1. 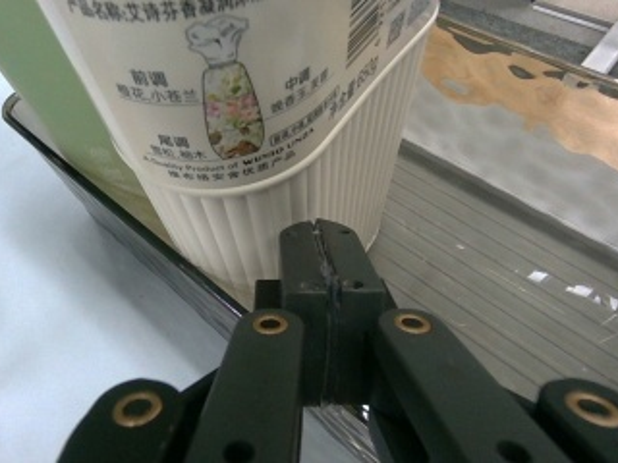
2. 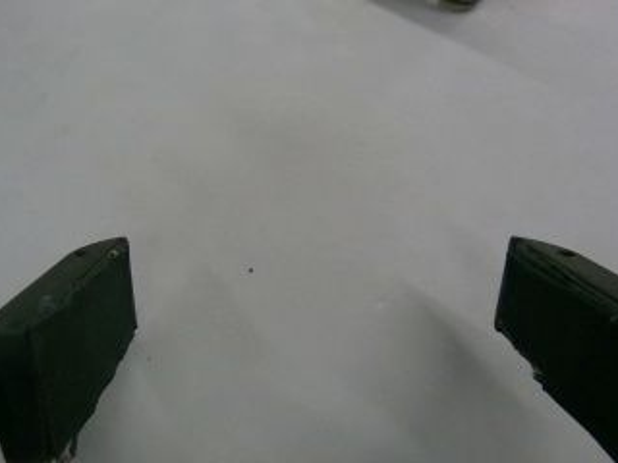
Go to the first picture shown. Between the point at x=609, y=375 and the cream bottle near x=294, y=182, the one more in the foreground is the cream bottle near x=294, y=182.
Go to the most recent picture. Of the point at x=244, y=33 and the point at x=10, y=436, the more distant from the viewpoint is the point at x=244, y=33.
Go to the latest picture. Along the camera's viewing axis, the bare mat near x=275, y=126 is 14.3 centimetres out.
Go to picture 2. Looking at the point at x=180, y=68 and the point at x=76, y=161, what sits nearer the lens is the point at x=76, y=161.
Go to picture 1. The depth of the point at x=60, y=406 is 17.2 centimetres.
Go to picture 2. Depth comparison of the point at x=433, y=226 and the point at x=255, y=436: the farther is the point at x=433, y=226.
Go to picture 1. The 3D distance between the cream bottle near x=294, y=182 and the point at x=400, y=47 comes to 4.3 centimetres.
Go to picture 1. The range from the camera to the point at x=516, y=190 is 22.0 centimetres.
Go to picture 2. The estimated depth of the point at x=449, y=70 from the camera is 16.8 centimetres.
